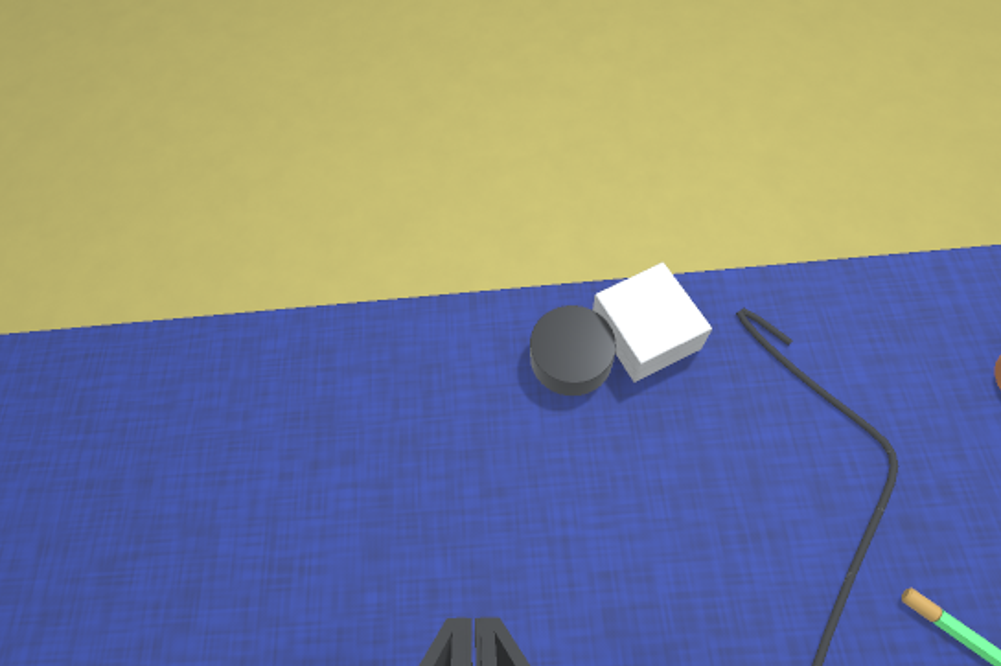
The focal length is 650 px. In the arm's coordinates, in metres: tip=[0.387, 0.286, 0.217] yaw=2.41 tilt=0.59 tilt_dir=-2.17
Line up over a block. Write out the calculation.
Block: pixel (652, 321)
Where the gripper would land: (512, 644)
Gap right in the image ≈ 0.083 m
Gap up in the image ≈ 0.151 m
Image right, in the arm's axes = (cos(yaw), sin(yaw)) = (cos(2.41), sin(2.41)) = (-0.744, 0.668)
Image up, in the arm's axes = (-sin(yaw), cos(yaw)) = (-0.668, -0.744)
Move = gap right * image right + gap up * image up = 0.083 * (-0.744, 0.668) + 0.151 * (-0.668, -0.744) = (-0.163, -0.057) m
Goal = tip + move = (0.387, 0.286) + (-0.163, -0.057) = (0.224, 0.229) m
Distance to move = sqrt((-0.163)^2 + (-0.057)^2) = 0.173 m
Lined up to begin with (within 0.02 m)? 0.173 >= 0.02, so no
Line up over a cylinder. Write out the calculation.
Cylinder: pixel (573, 350)
Where the gripper would land: (512, 644)
Gap right in the image ≈ 0.041 m
Gap up in the image ≈ 0.140 m
Image right, in the arm's axes = (cos(yaw), sin(yaw)) = (cos(2.41), sin(2.41)) = (-0.744, 0.668)
Image up, in the arm's axes = (-sin(yaw), cos(yaw)) = (-0.668, -0.744)
Move = gap right * image right + gap up * image up = 0.041 * (-0.744, 0.668) + 0.140 * (-0.668, -0.744) = (-0.124, -0.077) m
Goal = tip + move = (0.387, 0.286) + (-0.124, -0.077) = (0.263, 0.209) m
Distance to move = sqrt((-0.124)^2 + (-0.077)^2) = 0.146 m
Lined up to begin with (within 0.02 m)? 0.146 >= 0.02, so no
